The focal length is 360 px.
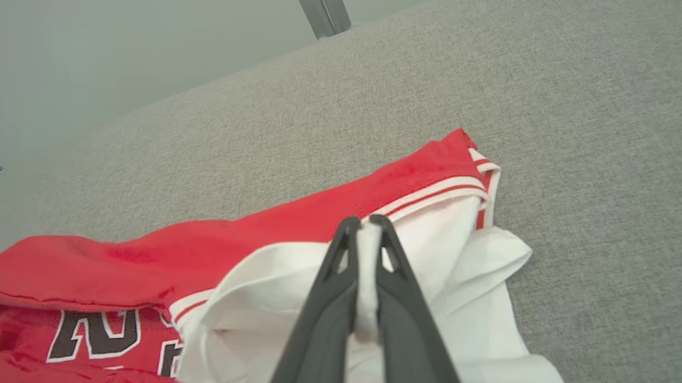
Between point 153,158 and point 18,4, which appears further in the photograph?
point 18,4

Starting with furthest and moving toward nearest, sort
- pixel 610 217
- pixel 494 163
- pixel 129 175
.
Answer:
1. pixel 129 175
2. pixel 494 163
3. pixel 610 217

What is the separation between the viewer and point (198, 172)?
0.950 ft

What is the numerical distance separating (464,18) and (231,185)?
9.12 inches

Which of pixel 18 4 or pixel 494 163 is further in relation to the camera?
pixel 18 4

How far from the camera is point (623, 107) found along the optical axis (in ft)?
0.61

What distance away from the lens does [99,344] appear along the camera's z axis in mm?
213

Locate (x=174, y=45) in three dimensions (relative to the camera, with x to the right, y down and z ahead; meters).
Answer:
(-0.320, -0.282, 0.700)

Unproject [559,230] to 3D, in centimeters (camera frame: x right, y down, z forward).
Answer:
(9.8, 1.7, 15.9)

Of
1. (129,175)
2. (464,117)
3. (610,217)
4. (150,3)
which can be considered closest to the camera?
(610,217)

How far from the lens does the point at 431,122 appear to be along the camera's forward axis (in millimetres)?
227

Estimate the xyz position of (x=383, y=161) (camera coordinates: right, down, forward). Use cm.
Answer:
(2.6, -1.8, 22.1)

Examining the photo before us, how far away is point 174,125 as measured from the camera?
371 millimetres

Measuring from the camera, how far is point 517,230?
0.17m

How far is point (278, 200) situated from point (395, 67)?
0.14 m

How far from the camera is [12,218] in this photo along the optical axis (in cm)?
38.4

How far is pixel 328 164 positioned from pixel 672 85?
19.8 cm

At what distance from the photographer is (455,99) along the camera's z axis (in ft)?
0.77

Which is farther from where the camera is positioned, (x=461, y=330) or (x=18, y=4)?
(x=18, y=4)

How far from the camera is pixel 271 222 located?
210 mm

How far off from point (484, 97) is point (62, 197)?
0.40m

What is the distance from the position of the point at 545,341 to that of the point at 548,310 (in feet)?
0.04

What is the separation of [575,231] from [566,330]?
4.4cm
